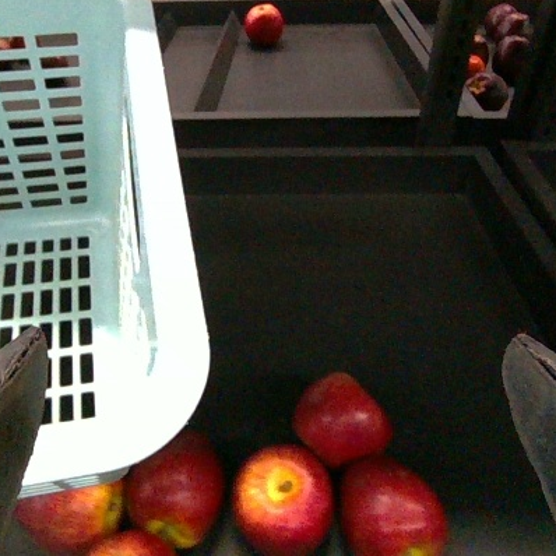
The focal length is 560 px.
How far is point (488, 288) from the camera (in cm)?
67.4
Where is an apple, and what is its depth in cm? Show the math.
Location: (341, 417)
Edges: (308, 389), (370, 455)
Size in pixels = √((370 − 308)² + (455 − 389)²) = 91 px
Actual size ≈ 6.9 cm
Depth = focal length × actual size / size in pixels = 560 × 6.9 / 91 = 42.5 cm
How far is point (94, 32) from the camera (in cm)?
33.2
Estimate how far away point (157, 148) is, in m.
0.244
